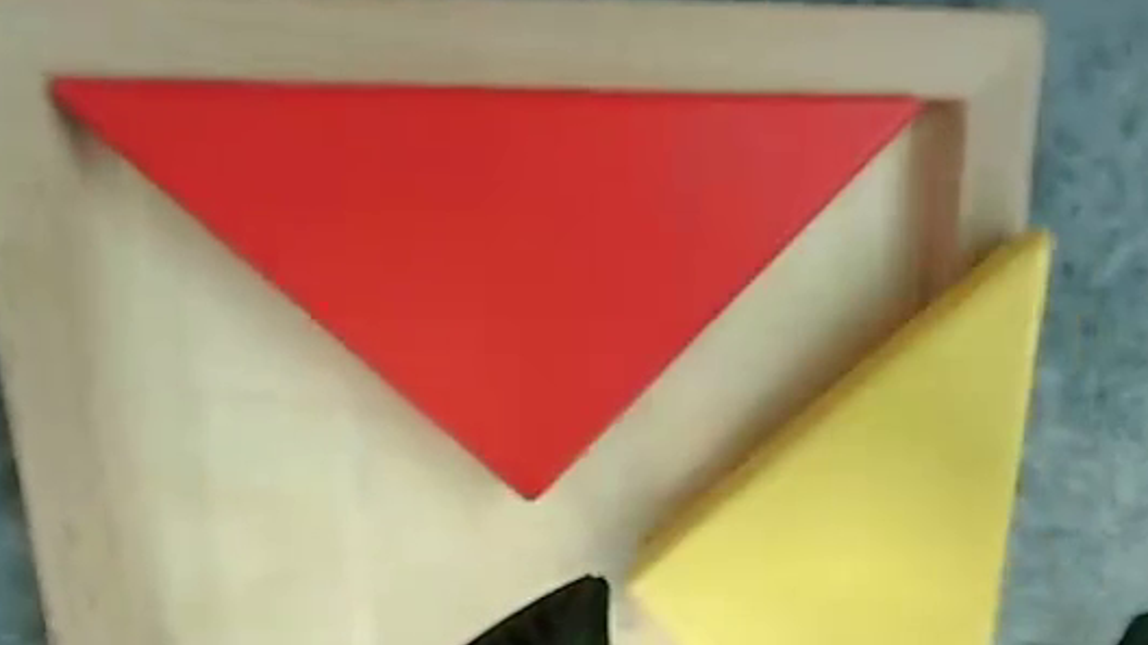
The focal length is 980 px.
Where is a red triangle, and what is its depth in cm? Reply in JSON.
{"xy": [496, 248], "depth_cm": 11.5}
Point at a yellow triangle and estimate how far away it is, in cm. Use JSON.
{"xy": [877, 552], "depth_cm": 13.5}
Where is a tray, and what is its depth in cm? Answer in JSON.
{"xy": [25, 444], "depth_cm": 11.4}
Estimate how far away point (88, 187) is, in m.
0.11
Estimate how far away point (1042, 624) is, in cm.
15.5
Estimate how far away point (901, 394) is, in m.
0.13
